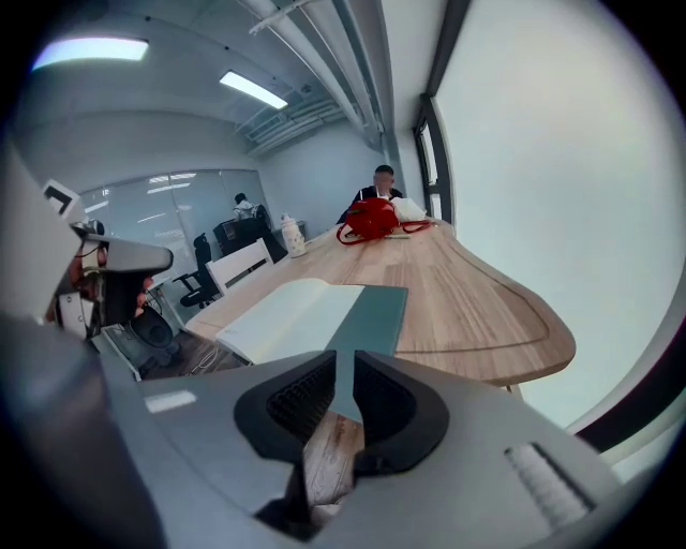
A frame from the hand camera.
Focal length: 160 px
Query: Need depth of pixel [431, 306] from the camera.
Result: 21.5 cm
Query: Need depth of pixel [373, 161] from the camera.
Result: 283.5 cm
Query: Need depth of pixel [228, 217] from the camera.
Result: 267.6 cm
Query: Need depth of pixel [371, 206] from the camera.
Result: 58.8 cm
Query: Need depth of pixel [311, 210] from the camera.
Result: 362.3 cm
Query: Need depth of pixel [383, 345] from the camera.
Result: 17.2 cm
